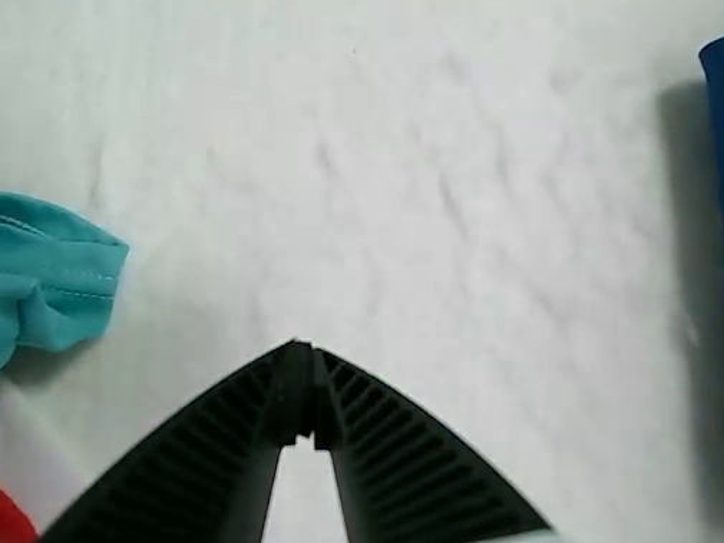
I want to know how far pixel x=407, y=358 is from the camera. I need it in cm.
about 18.4 cm
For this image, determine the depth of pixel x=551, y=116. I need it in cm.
about 19.9 cm
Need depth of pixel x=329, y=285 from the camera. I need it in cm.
about 18.8 cm
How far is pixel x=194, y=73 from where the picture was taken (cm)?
about 20.1 cm
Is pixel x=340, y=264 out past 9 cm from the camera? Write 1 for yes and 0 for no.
1
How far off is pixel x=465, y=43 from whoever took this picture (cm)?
about 20.4 cm
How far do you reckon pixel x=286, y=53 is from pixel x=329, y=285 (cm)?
about 7.5 cm
